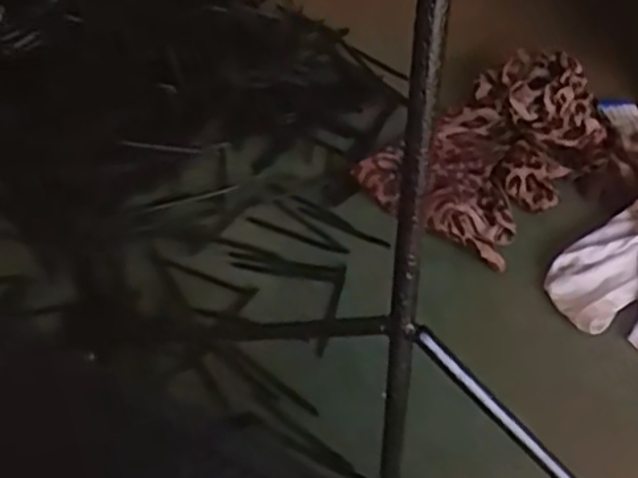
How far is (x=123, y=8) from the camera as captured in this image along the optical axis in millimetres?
916

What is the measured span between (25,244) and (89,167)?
0.095 metres

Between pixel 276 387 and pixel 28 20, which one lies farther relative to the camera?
pixel 28 20

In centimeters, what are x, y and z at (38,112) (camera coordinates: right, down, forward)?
(-30.0, -13.7, 86.5)

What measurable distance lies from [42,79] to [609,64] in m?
0.719

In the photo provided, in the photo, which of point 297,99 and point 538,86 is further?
point 297,99

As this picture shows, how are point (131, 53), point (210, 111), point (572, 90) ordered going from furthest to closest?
point (131, 53)
point (210, 111)
point (572, 90)

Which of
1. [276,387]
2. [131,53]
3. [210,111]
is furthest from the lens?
[131,53]

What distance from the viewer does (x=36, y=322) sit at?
61.9 centimetres

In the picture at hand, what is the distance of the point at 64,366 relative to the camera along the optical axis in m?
0.609

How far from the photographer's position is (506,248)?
27.30 inches

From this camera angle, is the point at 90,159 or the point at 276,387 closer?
the point at 276,387

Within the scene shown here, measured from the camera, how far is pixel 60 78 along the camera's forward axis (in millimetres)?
886

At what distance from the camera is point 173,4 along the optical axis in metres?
0.961

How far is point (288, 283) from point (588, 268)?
0.865 feet

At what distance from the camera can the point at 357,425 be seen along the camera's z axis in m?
0.564

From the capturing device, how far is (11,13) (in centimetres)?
87.6

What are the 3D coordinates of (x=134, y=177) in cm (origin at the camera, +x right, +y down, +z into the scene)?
(-17.2, -5.8, 74.5)

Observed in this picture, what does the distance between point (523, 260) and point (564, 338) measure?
0.325 ft

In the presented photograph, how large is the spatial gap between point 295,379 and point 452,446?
138 mm

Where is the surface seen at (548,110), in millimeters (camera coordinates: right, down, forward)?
(233, -130, 751)

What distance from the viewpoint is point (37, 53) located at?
862 mm

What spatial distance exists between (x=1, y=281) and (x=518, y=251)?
443mm
